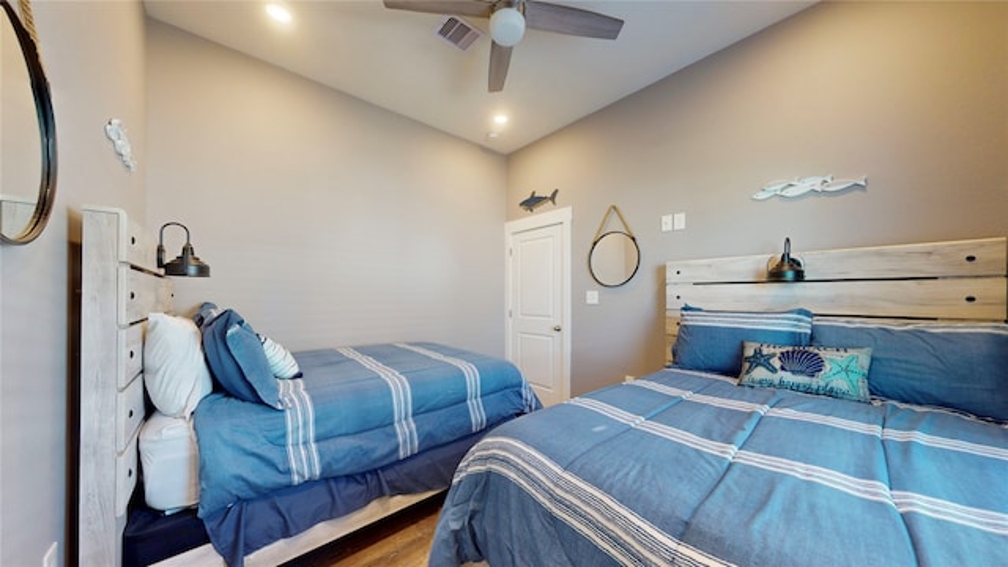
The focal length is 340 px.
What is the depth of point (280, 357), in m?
1.78
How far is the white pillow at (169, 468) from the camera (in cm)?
123.6
